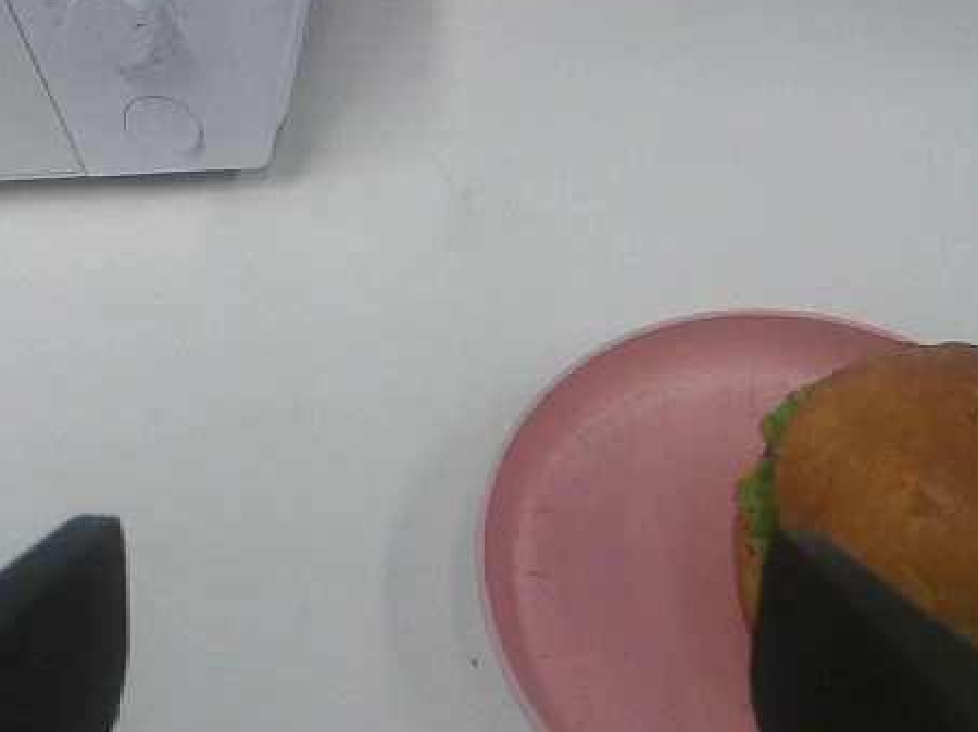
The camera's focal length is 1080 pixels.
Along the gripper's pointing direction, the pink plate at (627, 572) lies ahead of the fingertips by 21.9 centimeters.
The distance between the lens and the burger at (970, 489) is 28.1 centimeters.
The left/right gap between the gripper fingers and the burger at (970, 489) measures 13.7 centimeters to the right.
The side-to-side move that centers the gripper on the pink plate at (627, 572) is 6.6 centimeters to the right.
